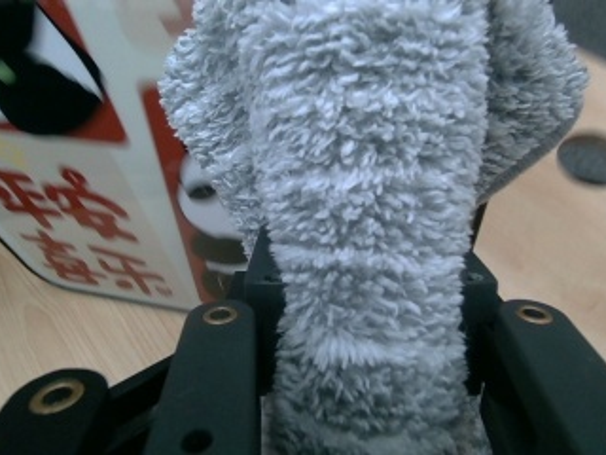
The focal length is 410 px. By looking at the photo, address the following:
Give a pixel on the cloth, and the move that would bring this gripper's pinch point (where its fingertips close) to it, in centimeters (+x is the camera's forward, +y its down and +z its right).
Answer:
(364, 190), offset (-4.5, -1.3, -0.3)

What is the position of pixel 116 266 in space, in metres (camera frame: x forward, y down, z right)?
(0.274, 0.025, -0.122)

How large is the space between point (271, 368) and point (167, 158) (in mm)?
132

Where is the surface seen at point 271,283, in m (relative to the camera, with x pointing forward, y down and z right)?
(0.076, 0.010, -0.006)

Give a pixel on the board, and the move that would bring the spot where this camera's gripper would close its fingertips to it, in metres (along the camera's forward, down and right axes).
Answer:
(61,190), offset (0.113, -0.026, -0.143)

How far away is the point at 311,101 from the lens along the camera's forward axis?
6.6 cm

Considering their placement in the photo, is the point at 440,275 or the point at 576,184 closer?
the point at 440,275

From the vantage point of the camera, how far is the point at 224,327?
70 mm

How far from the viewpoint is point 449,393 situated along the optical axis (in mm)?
70

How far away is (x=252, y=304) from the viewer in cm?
7.7

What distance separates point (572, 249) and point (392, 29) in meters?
0.272

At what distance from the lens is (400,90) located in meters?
0.064

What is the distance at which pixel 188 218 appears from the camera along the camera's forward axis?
0.700 ft

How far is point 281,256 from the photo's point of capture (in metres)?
0.074

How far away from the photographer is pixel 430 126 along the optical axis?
0.211 ft

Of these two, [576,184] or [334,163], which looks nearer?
[334,163]

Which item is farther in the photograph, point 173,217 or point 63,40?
point 173,217

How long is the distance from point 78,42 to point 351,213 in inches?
5.48

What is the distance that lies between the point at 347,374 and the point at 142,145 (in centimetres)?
14.9
